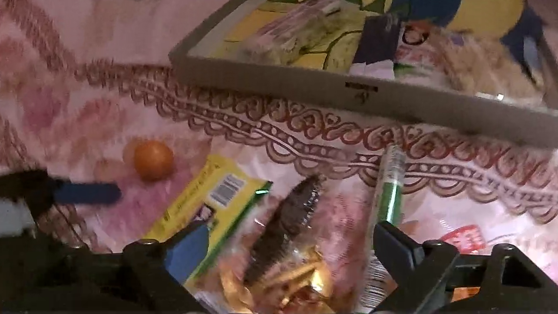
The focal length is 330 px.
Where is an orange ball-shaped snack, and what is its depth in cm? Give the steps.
Pixel: (153, 160)
Edge pixels: (153, 139), (153, 183)
Size in the image = 183 - 139 = 44 px
Physical size: about 3.4 cm
Distance from the camera = focal length * physical size / size in the image = 330 * 3.4 / 44 = 25.5 cm
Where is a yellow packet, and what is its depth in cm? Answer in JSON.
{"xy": [209, 201], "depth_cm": 20.8}
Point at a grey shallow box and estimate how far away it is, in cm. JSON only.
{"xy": [374, 101], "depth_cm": 22.9}
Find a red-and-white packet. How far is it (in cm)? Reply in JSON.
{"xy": [461, 238], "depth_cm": 13.1}
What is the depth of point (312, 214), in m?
0.202
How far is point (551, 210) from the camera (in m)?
0.163
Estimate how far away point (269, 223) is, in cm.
20.1
